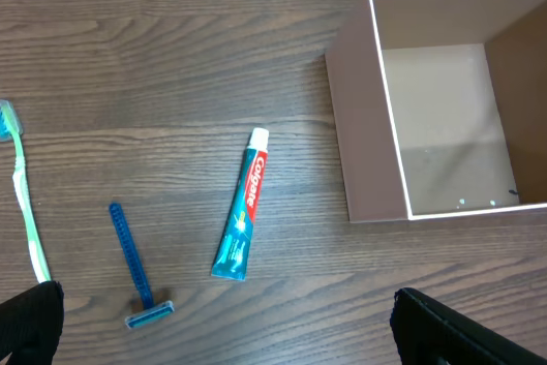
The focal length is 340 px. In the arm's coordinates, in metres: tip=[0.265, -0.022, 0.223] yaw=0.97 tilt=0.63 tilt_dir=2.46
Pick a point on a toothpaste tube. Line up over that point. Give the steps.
Toothpaste tube: pixel (230, 267)
Spot straight below the gripper: (214, 255)
Error right in the image ~ 0.015 m
Error up in the image ~ -0.010 m
Image right, in the arm's axes = (cos(yaw), sin(yaw)) = (cos(0.97), sin(0.97)) = (0.565, 0.825)
Image up, in the arm's axes = (-sin(yaw), cos(yaw)) = (-0.825, 0.565)
Move = error right * image right + error up * image up = 0.015 * (0.565, 0.825) + (-0.010) * (-0.825, 0.565) = (0.017, 0.007) m
New position = tip + move = (0.265, -0.022) + (0.017, 0.007) = (0.282, -0.015) m
Distance to move = sqrt(0.017**2 + 0.007**2) = 0.018 m
Already lined up (within 0.02 m)? 0.018 < 0.02, so yes
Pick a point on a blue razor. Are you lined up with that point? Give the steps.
Blue razor: pixel (158, 311)
Spot straight below the gripper: (214, 255)
Error right in the image ~ -0.049 m
Error up in the image ~ -0.049 m
Image right, in the arm's axes = (cos(yaw), sin(yaw)) = (cos(0.97), sin(0.97)) = (0.565, 0.825)
Image up, in the arm's axes = (-sin(yaw), cos(yaw)) = (-0.825, 0.565)
Move = error right * image right + error up * image up = -0.049 * (0.565, 0.825) + (-0.049) * (-0.825, 0.565) = (0.013, -0.068) m
New position = tip + move = (0.265, -0.022) + (0.013, -0.068) = (0.278, -0.090) m
Distance to move = sqrt(0.013**2 + (-0.068)**2) = 0.069 m
Lined up (within 0.02 m)? 0.069 >= 0.02, so no
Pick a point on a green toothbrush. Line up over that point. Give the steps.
Green toothbrush: pixel (2, 116)
Spot straight below the gripper: (214, 255)
Error right in the image ~ -0.207 m
Error up in the image ~ 0.130 m
Image right, in the arm's axes = (cos(yaw), sin(yaw)) = (cos(0.97), sin(0.97)) = (0.565, 0.825)
Image up, in the arm's axes = (-sin(yaw), cos(yaw)) = (-0.825, 0.565)
Move = error right * image right + error up * image up = -0.207 * (0.565, 0.825) + 0.130 * (-0.825, 0.565) = (-0.224, -0.097) m
New position = tip + move = (0.265, -0.022) + (-0.224, -0.097) = (0.041, -0.119) m
Distance to move = sqrt((-0.224)**2 + (-0.097)**2) = 0.244 m
Already lined up (within 0.02 m)? 0.244 >= 0.02, so no
